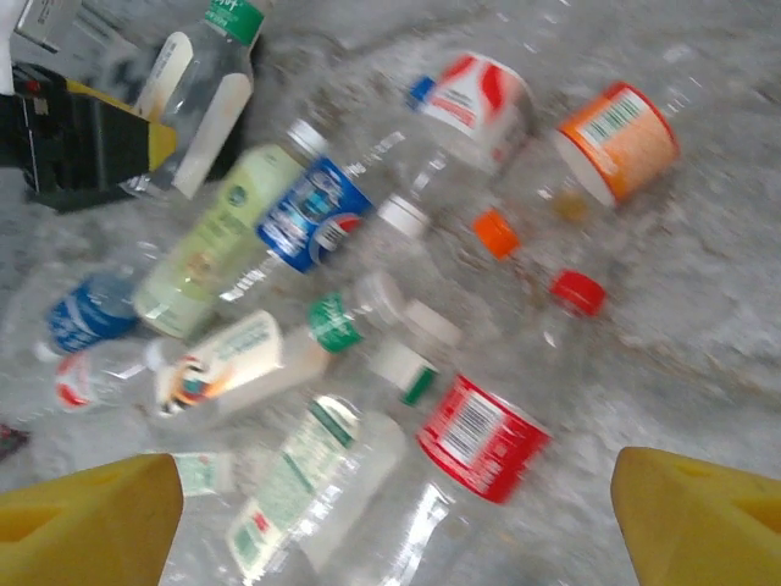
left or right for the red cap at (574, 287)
Right.
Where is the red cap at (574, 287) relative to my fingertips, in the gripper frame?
Right by 9.8 cm, down by 3.5 cm and forward by 16.5 cm.
